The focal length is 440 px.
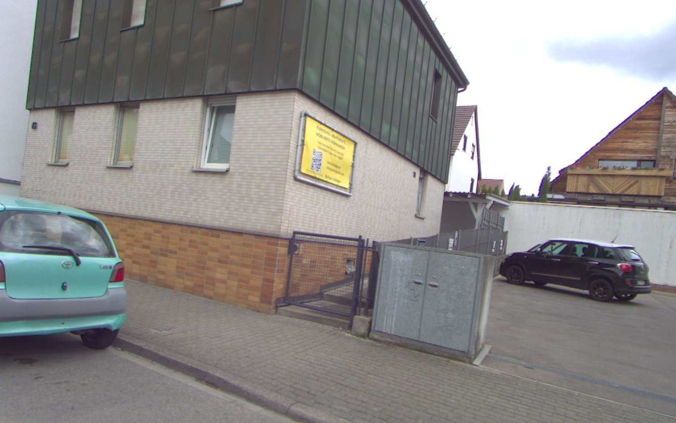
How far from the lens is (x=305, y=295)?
7.75 m

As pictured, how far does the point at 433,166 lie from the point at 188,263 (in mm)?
8186

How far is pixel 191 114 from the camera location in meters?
8.24

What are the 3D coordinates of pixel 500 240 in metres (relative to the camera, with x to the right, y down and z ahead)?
(6.53, 1.16, 18.22)

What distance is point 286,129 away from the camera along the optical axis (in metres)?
7.20

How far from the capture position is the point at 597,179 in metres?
26.0

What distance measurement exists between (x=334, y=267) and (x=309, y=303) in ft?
3.39

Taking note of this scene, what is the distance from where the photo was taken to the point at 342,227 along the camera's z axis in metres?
8.83

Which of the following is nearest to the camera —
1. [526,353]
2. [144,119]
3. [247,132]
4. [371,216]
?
[526,353]

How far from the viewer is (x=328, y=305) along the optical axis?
7.76 metres

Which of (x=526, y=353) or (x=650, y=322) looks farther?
(x=650, y=322)

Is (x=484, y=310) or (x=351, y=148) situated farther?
(x=351, y=148)

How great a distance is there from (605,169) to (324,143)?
76.2 ft

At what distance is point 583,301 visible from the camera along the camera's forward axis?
1253 centimetres

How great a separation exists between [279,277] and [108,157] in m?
5.03

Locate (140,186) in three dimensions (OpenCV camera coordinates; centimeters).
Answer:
(-397, -47, 871)

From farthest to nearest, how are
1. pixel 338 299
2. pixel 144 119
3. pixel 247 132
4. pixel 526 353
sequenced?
1. pixel 144 119
2. pixel 338 299
3. pixel 247 132
4. pixel 526 353

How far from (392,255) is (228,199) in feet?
10.2

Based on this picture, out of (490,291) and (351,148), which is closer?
(490,291)

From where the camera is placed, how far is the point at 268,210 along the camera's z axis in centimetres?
717

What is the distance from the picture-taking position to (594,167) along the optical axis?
25.9 meters

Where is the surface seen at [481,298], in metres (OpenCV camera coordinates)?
(1.78, 1.04, 5.58)

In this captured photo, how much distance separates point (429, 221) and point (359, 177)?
523 cm
